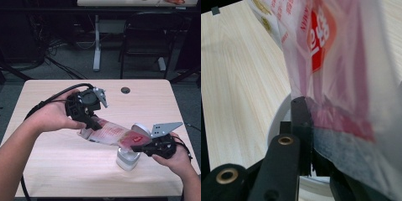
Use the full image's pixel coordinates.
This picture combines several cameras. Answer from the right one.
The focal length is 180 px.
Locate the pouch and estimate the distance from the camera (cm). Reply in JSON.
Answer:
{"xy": [340, 79], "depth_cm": 8.0}

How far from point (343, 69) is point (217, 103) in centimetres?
26.7

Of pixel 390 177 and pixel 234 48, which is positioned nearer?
pixel 390 177

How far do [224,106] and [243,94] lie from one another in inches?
1.38

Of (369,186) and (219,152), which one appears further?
(219,152)

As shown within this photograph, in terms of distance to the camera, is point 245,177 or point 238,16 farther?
point 238,16

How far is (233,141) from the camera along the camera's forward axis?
250 mm

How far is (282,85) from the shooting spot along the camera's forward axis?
0.304 m

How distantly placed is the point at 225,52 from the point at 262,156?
25.2 cm

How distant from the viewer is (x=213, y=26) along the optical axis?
45.0 cm

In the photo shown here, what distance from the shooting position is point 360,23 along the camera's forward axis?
0.232 ft

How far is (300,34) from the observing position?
107 millimetres

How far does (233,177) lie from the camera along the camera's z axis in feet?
0.193

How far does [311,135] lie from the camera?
8.8 cm

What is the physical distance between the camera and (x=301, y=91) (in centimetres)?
12.9

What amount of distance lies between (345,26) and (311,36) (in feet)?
0.078

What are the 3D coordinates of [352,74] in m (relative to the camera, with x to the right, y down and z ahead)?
(0.020, -0.011, 0.075)

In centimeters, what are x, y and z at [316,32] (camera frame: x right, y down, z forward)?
(0.8, -3.4, 9.0)
